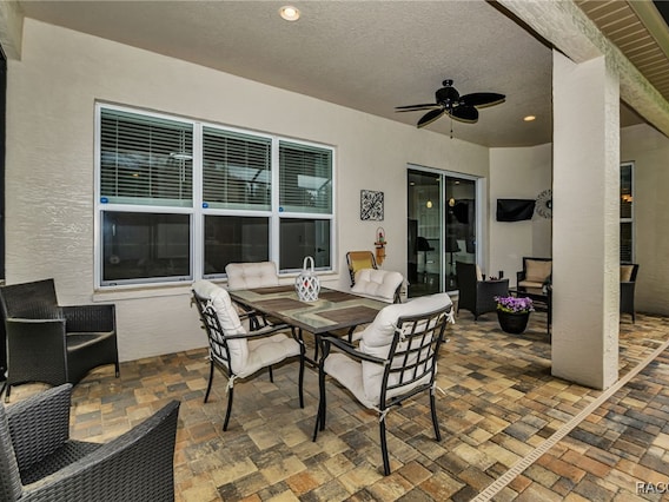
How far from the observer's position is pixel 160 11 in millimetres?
3019

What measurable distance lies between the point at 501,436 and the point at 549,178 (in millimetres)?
6575

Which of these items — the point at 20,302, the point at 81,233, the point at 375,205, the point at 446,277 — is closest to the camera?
the point at 20,302

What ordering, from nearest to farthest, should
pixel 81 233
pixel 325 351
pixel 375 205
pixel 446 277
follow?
pixel 325 351 < pixel 81 233 < pixel 375 205 < pixel 446 277

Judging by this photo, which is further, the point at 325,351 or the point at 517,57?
the point at 517,57

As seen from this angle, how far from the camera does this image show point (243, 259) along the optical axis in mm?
4536

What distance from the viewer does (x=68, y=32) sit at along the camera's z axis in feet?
11.0

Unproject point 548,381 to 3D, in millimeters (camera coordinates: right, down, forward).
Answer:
(1922, 1169, 3081)

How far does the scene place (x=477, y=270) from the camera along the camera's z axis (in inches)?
203

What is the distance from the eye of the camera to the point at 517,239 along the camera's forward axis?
745 cm

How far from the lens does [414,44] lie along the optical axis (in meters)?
3.42

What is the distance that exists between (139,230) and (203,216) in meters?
0.67

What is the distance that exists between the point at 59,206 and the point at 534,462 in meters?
4.27

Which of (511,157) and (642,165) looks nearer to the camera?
(642,165)

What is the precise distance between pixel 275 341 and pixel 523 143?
664 cm

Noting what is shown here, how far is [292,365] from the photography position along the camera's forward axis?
11.7 ft

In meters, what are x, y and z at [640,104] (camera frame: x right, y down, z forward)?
(3.48, -1.67, 3.87)

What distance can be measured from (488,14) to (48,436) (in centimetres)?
396

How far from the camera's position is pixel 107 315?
127 inches

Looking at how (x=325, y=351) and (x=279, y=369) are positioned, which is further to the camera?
(x=279, y=369)

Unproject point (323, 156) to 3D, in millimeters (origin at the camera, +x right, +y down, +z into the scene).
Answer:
(-157, -1394, 5169)

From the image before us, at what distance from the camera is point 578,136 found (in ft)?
9.77

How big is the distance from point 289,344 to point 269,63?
3.03 meters
